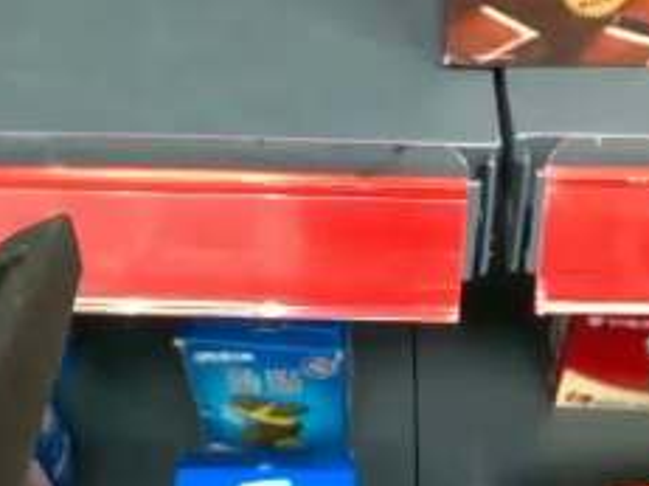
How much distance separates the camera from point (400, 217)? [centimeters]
The picture puts point (400, 217) at a depth of 23.3 centimetres.
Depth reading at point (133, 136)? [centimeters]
Along the camera's viewing axis, point (133, 136) is 23.8 centimetres out.
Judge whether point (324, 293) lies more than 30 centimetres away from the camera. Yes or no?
no
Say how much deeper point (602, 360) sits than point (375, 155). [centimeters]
How much farther point (602, 360) is than point (375, 155) from the camera: 37.0 centimetres.
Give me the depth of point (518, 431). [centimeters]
The z-distance from the camera to point (518, 431) is 62.0 centimetres.
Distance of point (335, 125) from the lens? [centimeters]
The z-distance from the camera to point (335, 125) is 23.9 centimetres.
